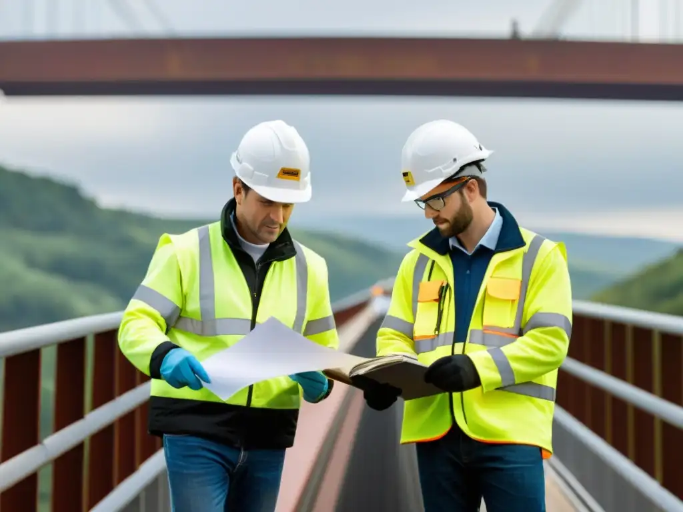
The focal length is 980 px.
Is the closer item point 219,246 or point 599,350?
point 219,246

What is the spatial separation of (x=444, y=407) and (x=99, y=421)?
150 centimetres

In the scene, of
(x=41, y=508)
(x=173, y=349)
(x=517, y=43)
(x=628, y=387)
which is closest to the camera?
(x=173, y=349)

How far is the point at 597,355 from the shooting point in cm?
654

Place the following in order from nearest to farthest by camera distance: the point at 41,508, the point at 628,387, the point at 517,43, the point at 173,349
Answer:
the point at 173,349 → the point at 41,508 → the point at 628,387 → the point at 517,43

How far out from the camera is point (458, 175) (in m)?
3.19

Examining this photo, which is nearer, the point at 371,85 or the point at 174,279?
the point at 174,279

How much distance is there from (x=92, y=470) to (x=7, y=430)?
1156mm

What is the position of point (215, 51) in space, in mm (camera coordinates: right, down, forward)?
(-6871, -11208, 53750)

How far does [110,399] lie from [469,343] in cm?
200

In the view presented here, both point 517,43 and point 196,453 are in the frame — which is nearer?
point 196,453

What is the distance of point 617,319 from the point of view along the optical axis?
5223mm

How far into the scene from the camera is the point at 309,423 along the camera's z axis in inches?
314

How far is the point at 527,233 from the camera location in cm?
318

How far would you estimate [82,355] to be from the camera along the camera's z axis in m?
3.93

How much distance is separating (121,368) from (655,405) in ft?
8.07

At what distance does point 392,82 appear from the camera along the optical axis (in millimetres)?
54000

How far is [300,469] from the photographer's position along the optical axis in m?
6.21

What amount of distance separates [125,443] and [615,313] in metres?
2.66

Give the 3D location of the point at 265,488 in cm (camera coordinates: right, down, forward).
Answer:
(-24, 75, 317)

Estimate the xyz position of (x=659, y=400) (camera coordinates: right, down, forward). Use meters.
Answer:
(1.37, 0.62, 4.24)

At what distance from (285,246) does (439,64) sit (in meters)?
51.2

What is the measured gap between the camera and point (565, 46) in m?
53.1
